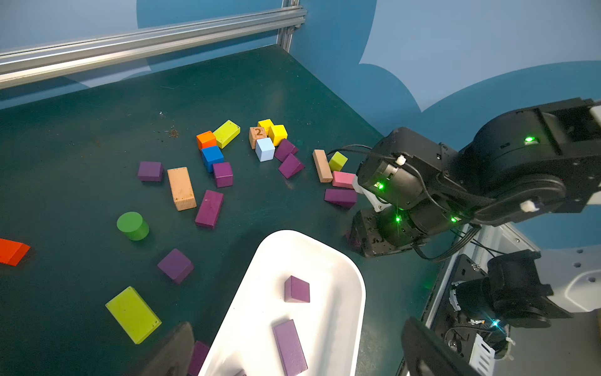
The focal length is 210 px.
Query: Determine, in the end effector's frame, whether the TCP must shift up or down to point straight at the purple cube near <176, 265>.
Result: down
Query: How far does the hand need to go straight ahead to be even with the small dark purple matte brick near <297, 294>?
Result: approximately 15.3 centimeters
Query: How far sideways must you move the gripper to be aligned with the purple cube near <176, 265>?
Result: 15.7 centimeters left
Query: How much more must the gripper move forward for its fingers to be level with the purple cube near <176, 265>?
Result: approximately 14.9 centimeters
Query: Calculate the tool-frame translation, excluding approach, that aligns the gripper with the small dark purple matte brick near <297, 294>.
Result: 0.1 centimeters right, 15.8 centimeters down
